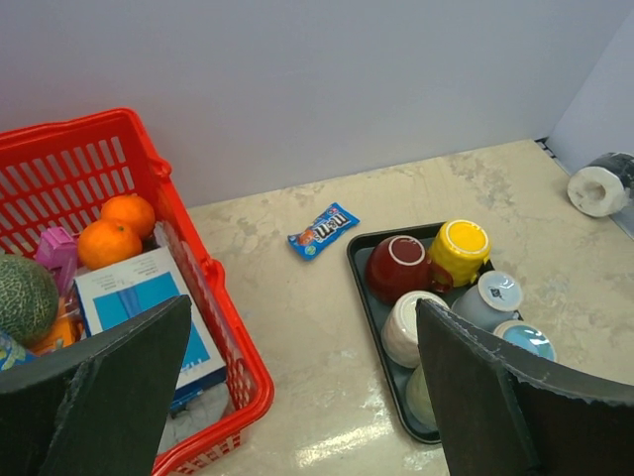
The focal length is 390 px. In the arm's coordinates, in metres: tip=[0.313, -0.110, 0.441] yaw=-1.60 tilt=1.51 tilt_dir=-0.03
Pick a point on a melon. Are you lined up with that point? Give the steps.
Melon: pixel (30, 297)
Going straight down, the gripper lands at: (300, 472)
Gap right in the picture ≈ -0.297 m
Gap up in the picture ≈ 0.139 m
Picture right, in the arm's axes = (cos(yaw), sin(yaw)) = (cos(-1.60), sin(-1.60)) = (-0.029, -1.000)
Picture up, in the arm's axes = (-sin(yaw), cos(yaw)) = (1.000, -0.029)
Move = gap right × picture right + gap up × picture up = -0.297 × (-0.029, -1.000) + 0.139 × (1.000, -0.029) = (0.148, 0.293) m
Target = tip + move = (0.313, -0.110) + (0.148, 0.293) = (0.461, 0.183) m
Distance to move = √(0.148² + 0.293²) = 0.328 m
Lined up (within 0.02 m)? 0.328 ≥ 0.02, so no
